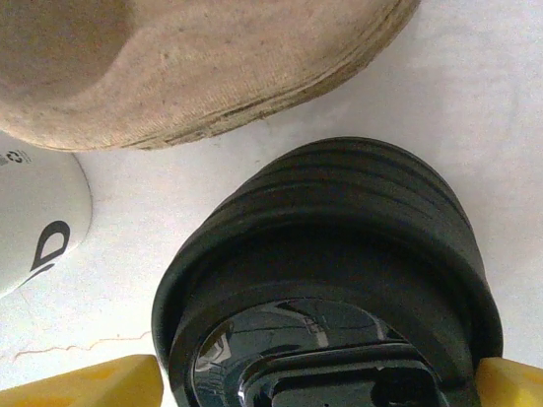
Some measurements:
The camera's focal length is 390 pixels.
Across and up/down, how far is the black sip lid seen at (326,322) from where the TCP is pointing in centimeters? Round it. Shift 0 centimeters right and 2 centimeters up.
